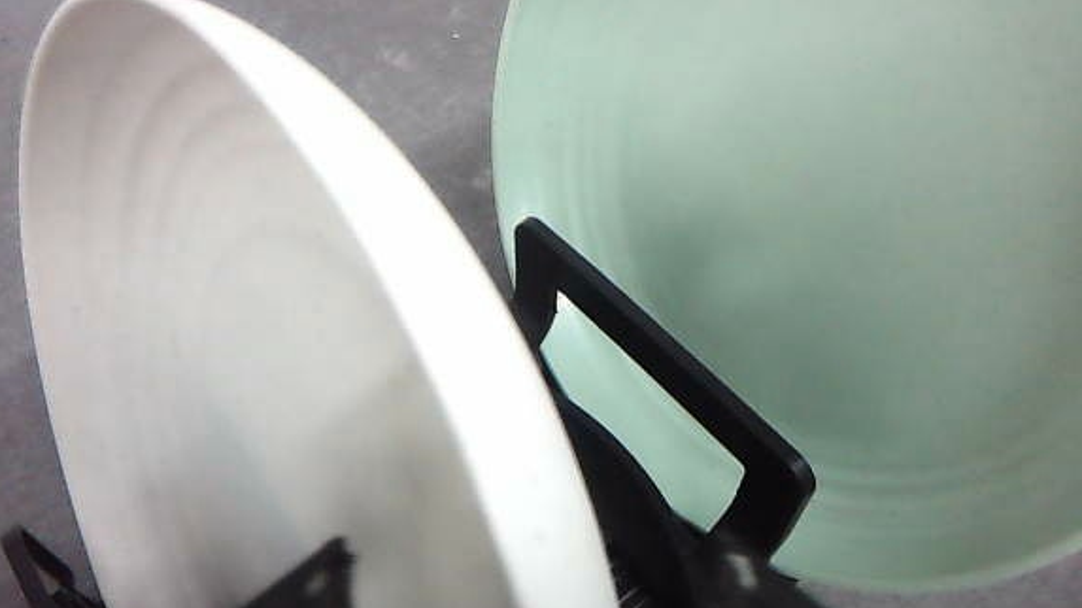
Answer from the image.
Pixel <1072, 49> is 14 cm above the table.
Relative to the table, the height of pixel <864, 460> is 5 cm.
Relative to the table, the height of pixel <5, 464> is 0 cm.
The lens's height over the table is 26 cm.
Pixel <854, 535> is 4 cm above the table.
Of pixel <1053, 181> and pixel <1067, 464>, pixel <1067, 464> is lower.
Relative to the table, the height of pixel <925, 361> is 8 cm.
